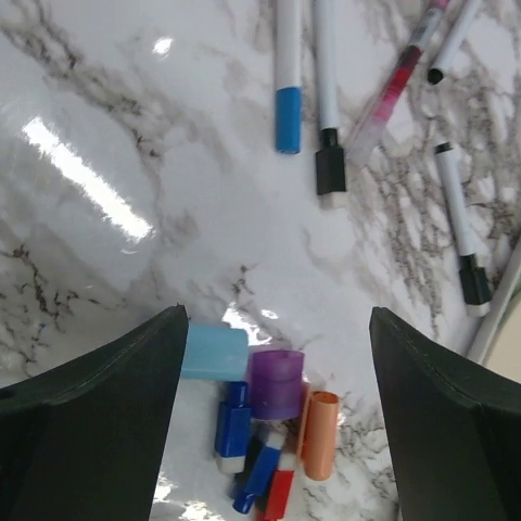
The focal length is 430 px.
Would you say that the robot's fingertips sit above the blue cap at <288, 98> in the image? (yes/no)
No.
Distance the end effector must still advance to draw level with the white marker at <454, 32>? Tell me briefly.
Roughly 20 centimeters.
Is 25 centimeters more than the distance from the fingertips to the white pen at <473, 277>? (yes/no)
yes
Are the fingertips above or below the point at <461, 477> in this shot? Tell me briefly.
In the shot, the fingertips are above the point at <461, 477>.
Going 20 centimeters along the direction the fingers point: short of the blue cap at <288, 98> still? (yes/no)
no
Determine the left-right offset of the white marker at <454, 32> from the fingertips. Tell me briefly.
10 centimeters right or so.
